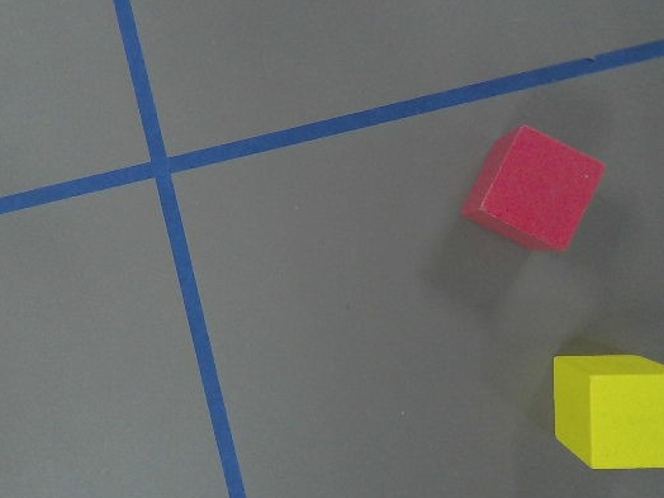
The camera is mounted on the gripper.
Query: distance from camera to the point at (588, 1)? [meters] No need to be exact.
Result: 0.36 meters
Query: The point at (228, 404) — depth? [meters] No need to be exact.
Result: 0.36 meters
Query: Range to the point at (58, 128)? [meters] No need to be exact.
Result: 0.35 meters
